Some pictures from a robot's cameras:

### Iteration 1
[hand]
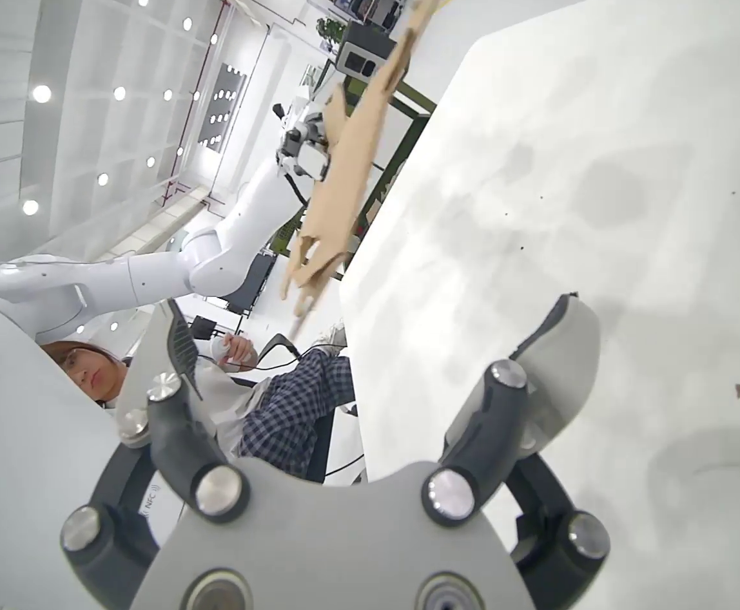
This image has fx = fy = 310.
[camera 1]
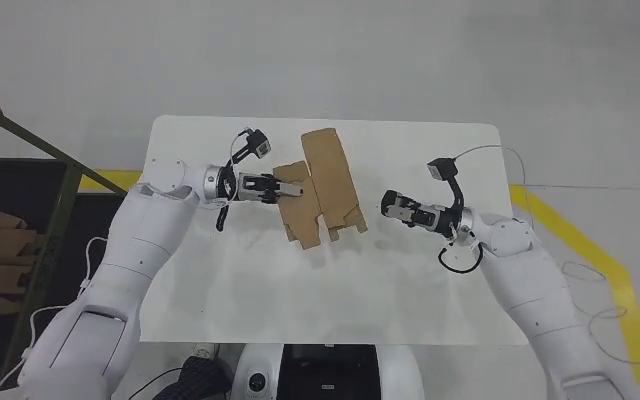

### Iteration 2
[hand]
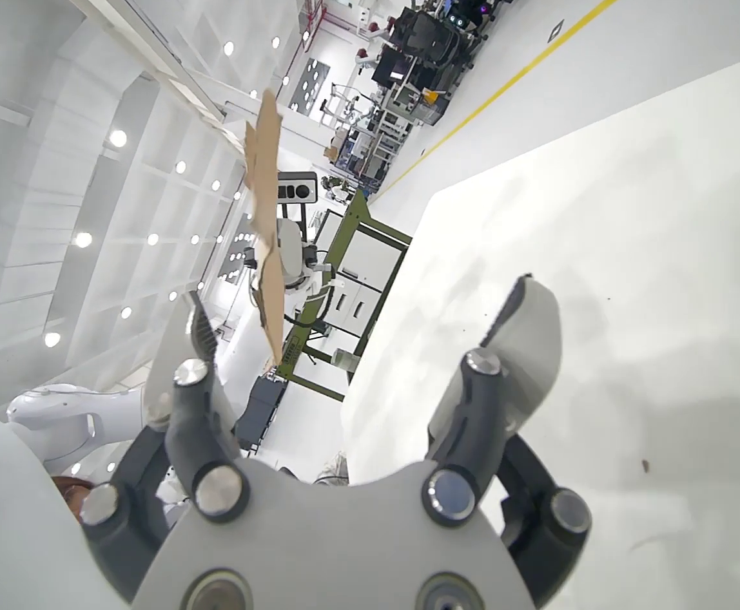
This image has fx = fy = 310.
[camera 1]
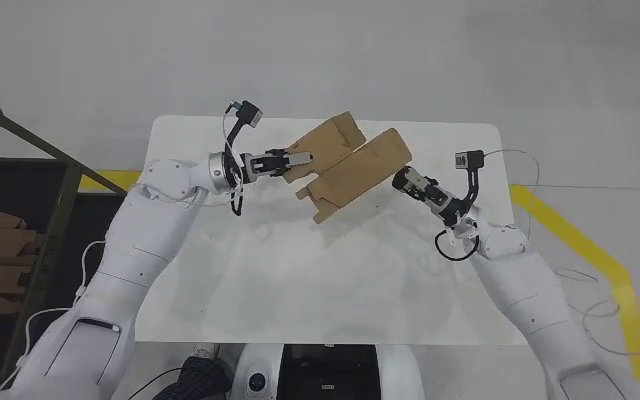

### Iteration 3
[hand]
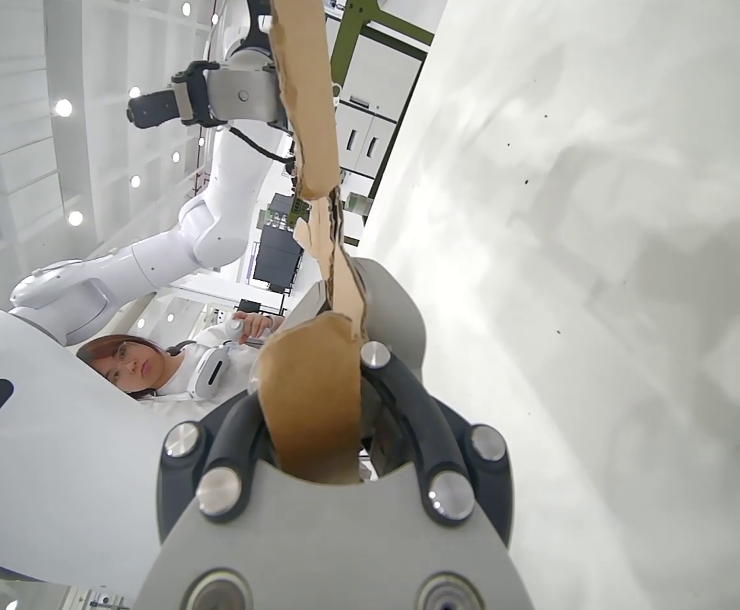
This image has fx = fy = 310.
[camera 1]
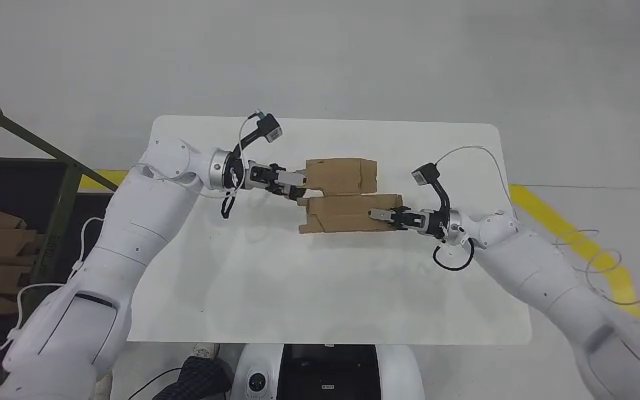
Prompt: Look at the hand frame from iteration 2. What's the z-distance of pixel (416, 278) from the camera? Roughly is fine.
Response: about 0.6 m

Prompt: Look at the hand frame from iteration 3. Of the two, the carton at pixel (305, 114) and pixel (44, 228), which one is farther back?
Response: pixel (44, 228)

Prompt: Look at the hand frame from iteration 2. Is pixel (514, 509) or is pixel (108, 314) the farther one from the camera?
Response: pixel (108, 314)

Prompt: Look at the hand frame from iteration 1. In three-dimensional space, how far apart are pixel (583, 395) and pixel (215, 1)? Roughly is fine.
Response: about 7.5 m

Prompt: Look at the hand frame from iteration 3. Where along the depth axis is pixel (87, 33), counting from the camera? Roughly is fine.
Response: about 2.8 m

